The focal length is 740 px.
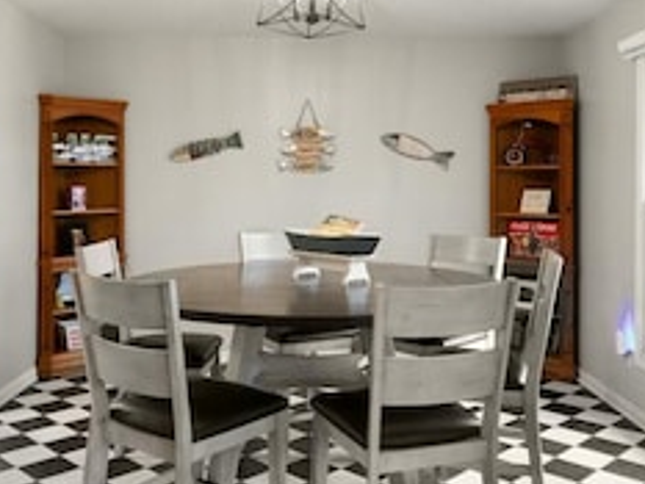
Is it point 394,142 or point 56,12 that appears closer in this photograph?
point 56,12

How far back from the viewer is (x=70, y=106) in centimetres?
474

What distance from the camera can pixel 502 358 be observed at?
2.15 meters

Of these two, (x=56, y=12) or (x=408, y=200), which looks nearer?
(x=56, y=12)

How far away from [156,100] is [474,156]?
7.57ft

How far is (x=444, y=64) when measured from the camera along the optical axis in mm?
5208

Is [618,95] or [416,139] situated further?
[416,139]

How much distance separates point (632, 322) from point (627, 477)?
3.53ft

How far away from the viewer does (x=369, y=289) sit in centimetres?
283

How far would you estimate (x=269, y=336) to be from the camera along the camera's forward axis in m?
2.86

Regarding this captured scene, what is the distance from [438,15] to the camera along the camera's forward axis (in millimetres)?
4463

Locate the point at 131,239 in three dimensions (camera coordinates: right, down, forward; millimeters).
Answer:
(-1371, -39, 5239)

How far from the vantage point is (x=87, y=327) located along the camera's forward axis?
229 cm

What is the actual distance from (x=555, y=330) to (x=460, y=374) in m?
3.01

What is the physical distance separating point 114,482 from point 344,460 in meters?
1.01

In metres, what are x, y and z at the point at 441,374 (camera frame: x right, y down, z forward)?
(0.33, 0.36, 2.10)

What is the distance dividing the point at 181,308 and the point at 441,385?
0.85 metres

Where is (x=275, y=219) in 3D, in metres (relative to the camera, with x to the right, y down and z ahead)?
(-0.35, -0.18, 5.31)

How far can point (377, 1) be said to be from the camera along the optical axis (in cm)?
413

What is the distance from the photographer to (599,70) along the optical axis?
4548mm

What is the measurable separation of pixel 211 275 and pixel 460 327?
1470 millimetres
